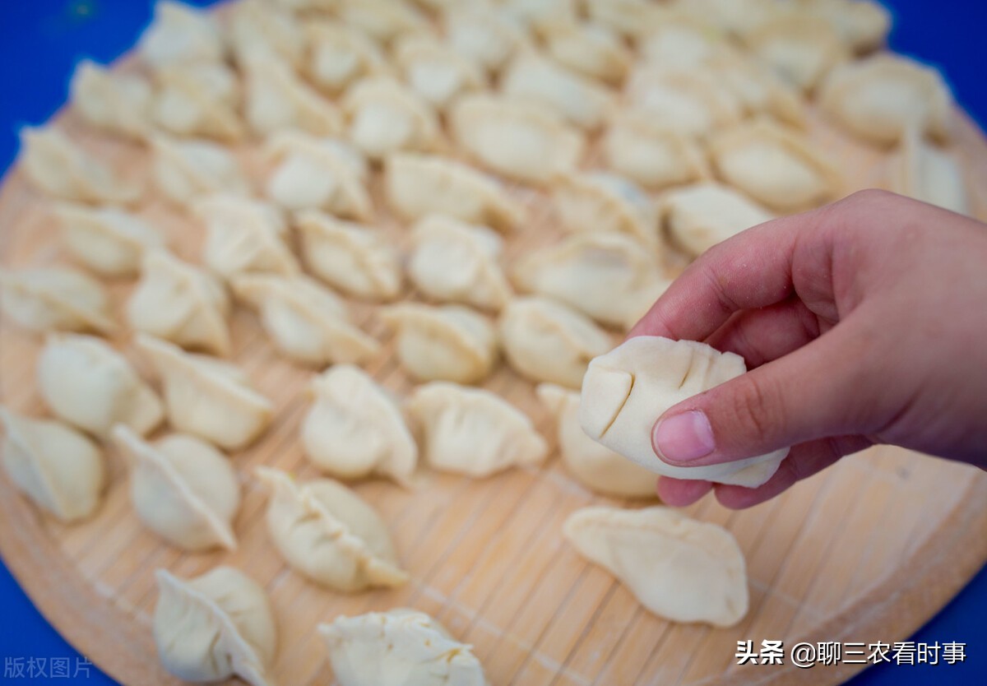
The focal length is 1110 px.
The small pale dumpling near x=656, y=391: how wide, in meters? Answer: 0.037 m.
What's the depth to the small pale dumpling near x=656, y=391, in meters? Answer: 0.309 m.
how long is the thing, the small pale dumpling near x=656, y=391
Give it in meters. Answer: 0.060 m.
